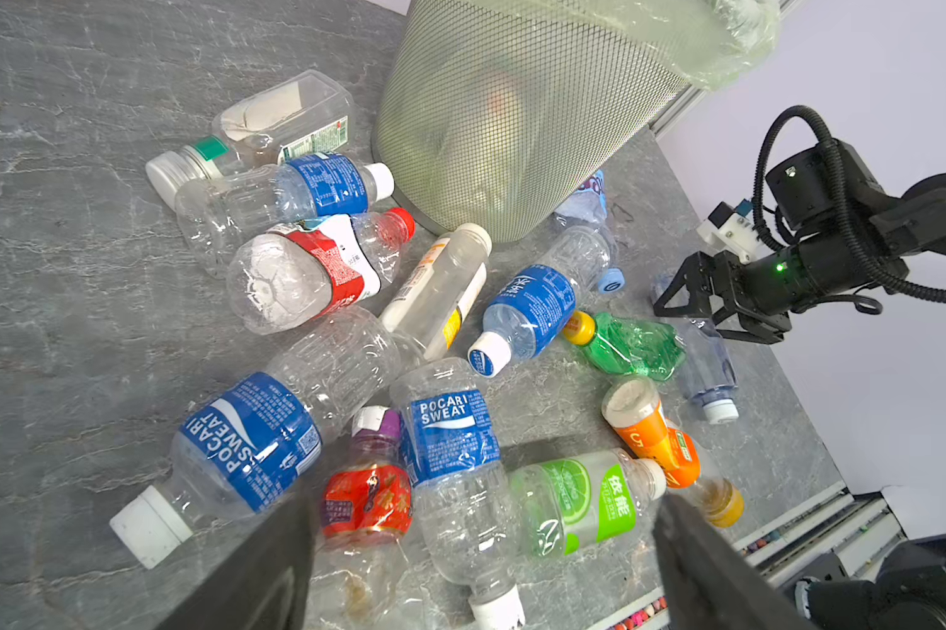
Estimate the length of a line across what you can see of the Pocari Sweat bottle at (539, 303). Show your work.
Physical span ≈ 6.1 cm
Edges: (513, 278), (563, 326)
Span in pixels = sqrt((563 - 513)^2 + (326 - 278)^2) = 69 px
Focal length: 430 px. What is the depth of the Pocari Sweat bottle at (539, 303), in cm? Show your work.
Distance from the camera = focal length * physical span / span in pixels = 430 * 6.1 / 69 = 38.0 cm
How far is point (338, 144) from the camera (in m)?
0.39
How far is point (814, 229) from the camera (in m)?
0.39
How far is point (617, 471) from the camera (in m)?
0.34
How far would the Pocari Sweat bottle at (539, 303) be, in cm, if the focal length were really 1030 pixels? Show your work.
Distance from the camera = focal length * physical span / span in pixels = 1030 * 6.1 / 69 = 91.1 cm
